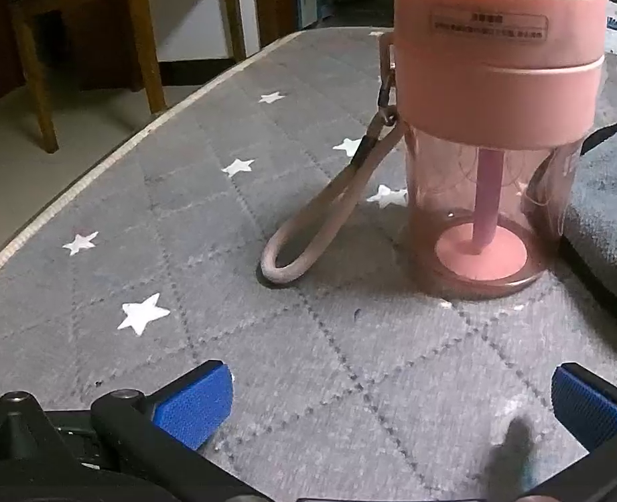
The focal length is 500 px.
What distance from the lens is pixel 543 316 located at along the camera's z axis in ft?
0.600

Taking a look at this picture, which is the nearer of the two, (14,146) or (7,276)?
(7,276)

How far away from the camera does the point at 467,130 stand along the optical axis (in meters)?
0.152

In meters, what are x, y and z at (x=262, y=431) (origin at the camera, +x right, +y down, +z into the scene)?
(-0.017, 0.060, 0.161)

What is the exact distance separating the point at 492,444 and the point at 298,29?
8.060 feet

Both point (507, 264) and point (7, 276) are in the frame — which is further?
point (7, 276)

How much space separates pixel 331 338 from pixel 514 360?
7.0cm

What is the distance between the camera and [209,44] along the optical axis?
2.265 metres

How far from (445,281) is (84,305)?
166mm

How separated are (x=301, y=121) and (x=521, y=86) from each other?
23.7 cm

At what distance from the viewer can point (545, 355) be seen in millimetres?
168

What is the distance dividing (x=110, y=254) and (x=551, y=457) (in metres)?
0.225

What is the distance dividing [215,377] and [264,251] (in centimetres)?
10.0

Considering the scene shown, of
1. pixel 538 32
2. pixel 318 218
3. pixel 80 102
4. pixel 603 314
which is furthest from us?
pixel 80 102

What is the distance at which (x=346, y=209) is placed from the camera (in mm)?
211

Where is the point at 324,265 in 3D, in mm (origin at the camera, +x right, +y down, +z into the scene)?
(7, 6, 226)

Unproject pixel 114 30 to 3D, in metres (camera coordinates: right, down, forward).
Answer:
(-1.101, -1.171, 2.395)

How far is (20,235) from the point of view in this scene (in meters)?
0.280

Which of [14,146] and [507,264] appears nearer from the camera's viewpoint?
[507,264]

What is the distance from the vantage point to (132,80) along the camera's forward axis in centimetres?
253.7

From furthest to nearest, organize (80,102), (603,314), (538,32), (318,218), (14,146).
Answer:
(80,102)
(14,146)
(318,218)
(603,314)
(538,32)

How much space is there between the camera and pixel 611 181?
206 mm

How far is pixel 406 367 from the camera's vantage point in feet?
0.574
